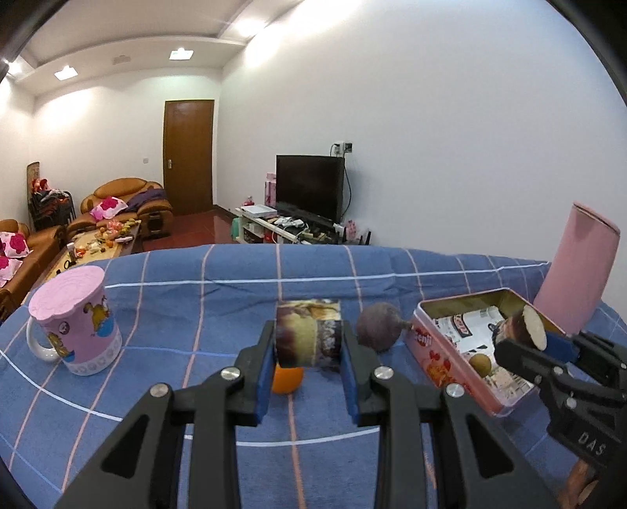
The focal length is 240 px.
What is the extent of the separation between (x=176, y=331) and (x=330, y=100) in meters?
1.877

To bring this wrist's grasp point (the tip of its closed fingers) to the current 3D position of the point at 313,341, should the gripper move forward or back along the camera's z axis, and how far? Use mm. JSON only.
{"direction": "back", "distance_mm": 34}

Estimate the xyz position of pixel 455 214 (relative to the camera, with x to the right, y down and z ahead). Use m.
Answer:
(0.765, -0.273, 1.033)

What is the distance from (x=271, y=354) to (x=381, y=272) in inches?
8.96

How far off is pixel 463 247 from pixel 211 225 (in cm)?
323.0

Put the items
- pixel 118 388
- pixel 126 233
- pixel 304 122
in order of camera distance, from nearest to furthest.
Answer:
pixel 118 388
pixel 126 233
pixel 304 122

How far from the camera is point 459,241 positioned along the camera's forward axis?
104.5cm

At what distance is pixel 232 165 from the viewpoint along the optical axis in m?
3.207

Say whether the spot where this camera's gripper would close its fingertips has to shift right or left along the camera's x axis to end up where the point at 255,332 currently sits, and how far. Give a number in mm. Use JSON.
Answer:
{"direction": "left", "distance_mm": 52}

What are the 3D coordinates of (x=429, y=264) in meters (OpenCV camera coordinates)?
(0.172, -0.005, 0.305)

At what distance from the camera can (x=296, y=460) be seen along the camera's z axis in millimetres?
125

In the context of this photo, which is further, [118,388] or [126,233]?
[126,233]

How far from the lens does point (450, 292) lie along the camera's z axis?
28.9 cm

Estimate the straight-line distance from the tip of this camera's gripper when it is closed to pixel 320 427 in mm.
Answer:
89

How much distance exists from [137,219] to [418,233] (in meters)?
2.959

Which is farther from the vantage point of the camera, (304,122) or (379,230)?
(304,122)

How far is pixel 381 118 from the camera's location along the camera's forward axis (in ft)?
4.035

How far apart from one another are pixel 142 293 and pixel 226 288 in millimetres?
117

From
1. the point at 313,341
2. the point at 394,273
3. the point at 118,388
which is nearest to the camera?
the point at 313,341

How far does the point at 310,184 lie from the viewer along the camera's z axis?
1677 mm

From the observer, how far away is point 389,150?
1.256 meters

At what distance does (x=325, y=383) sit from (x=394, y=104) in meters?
1.510

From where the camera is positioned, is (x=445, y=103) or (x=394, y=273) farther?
(x=445, y=103)

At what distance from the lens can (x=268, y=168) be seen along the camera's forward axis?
239.9cm

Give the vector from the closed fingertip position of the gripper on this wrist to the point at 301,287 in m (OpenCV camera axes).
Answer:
(-0.005, -0.013, 0.141)

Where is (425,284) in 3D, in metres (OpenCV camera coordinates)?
(0.158, 0.023, 0.290)

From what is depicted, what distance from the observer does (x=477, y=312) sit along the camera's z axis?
0.274 meters
